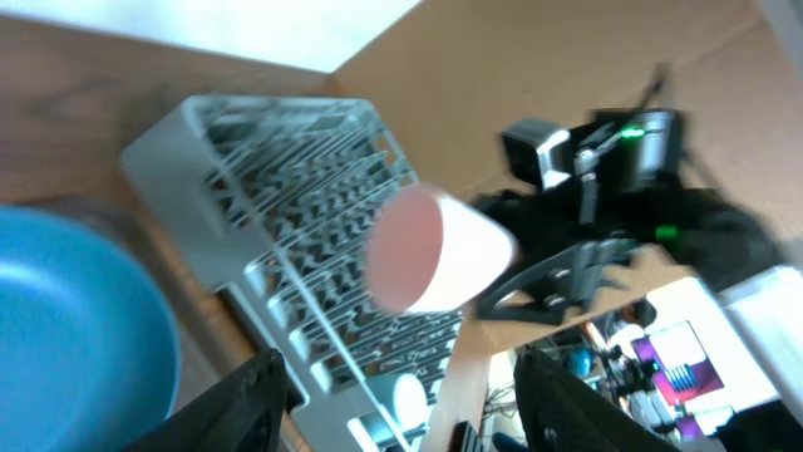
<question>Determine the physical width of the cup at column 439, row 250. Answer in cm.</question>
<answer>Around 7.6 centimetres across.</answer>
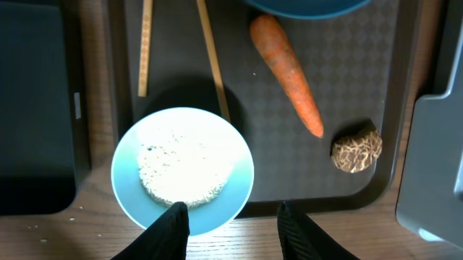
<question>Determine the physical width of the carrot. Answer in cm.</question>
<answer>Around 2.3 centimetres across.</answer>
